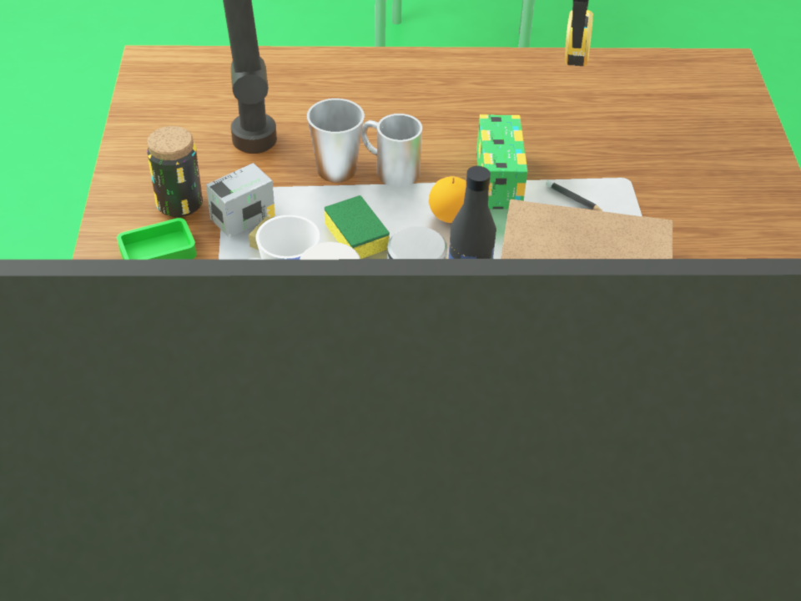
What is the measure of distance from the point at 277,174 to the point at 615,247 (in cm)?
53.7

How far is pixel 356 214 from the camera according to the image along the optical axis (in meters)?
1.69

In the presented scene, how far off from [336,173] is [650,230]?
1.573 feet

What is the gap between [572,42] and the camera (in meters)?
1.75

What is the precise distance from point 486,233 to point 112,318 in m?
0.62

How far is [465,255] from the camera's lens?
151.3 centimetres

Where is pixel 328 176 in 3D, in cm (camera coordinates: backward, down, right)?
(-178.0, -19.0, -11.1)

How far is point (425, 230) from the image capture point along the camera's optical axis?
1.66m

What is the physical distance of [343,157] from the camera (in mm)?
1746

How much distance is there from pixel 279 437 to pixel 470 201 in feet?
1.55

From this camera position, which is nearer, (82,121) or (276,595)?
(276,595)

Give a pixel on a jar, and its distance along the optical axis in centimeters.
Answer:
(174,171), 165.5 centimeters

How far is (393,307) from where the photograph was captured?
3.287ft

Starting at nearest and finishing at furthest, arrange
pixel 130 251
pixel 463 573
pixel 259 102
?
pixel 463 573
pixel 130 251
pixel 259 102

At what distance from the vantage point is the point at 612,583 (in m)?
1.34

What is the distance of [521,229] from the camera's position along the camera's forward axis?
1.64 metres

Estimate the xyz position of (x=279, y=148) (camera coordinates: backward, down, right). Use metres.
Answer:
(-1.842, -0.241, -0.193)

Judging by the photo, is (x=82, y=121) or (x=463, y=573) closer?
(x=463, y=573)
